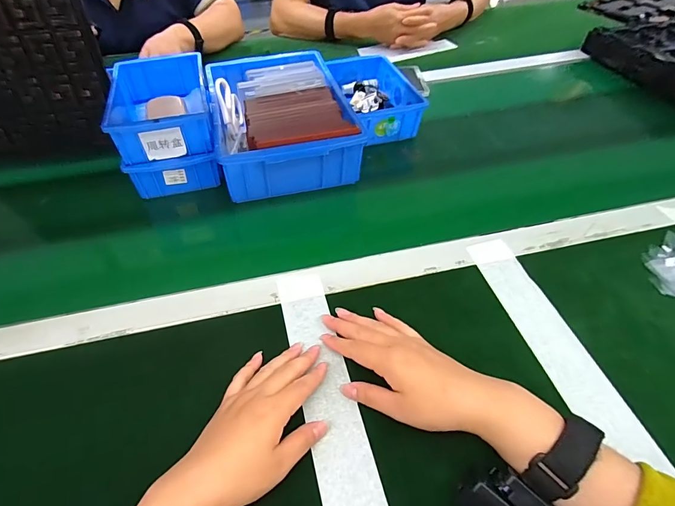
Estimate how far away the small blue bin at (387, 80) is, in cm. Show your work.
Edges: (363, 56), (405, 139)
Real span ≈ 16.8 cm
Span in the image = √((405 - 363)² + (139 - 56)²) = 93 px
Focal length ≈ 360 px
Distance from the camera = focal length × real span / span in the image = 360 × 16.8 / 93 = 65.0 cm
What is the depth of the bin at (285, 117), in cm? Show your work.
Edges: (215, 150), (360, 126)
Real span ≈ 24.0 cm
Span in the image = √((360 - 215)² + (150 - 126)²) = 147 px
Distance from the camera = focal length × real span / span in the image = 360 × 24.0 / 147 = 58.8 cm
